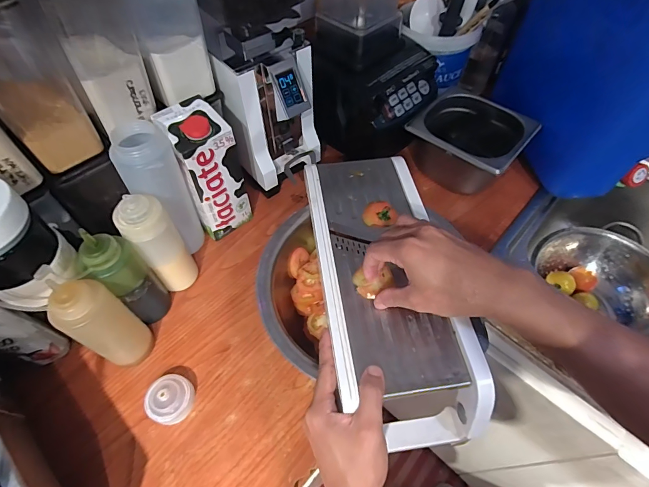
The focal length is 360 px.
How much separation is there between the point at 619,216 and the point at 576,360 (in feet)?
2.188

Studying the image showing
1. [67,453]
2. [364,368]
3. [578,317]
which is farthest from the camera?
[67,453]

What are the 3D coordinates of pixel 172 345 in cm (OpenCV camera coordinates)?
(-21.0, 14.1, 50.3)

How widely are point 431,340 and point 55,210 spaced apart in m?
0.471

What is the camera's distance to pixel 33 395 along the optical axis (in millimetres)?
447

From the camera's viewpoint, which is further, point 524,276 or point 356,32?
point 356,32

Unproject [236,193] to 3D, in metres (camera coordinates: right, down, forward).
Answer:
(-0.135, -0.076, 0.559)

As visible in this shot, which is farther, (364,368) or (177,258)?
(177,258)

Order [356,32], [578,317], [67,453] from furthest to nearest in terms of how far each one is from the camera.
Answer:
1. [356,32]
2. [67,453]
3. [578,317]

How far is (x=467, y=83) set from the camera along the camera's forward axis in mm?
811

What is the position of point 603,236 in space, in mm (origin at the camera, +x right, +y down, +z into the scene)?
(547, -14, 714)

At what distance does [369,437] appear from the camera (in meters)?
0.304

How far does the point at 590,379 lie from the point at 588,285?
1.717ft

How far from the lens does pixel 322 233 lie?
0.435 metres

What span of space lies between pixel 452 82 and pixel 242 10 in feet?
1.463

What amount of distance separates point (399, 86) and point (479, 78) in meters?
0.336

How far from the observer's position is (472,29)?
2.091 ft

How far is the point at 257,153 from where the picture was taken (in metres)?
0.579

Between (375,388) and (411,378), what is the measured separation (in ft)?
0.137

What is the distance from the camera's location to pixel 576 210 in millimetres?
835

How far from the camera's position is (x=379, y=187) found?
49.1cm

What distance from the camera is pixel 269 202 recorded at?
653mm

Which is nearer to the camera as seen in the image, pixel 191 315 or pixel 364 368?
pixel 364 368
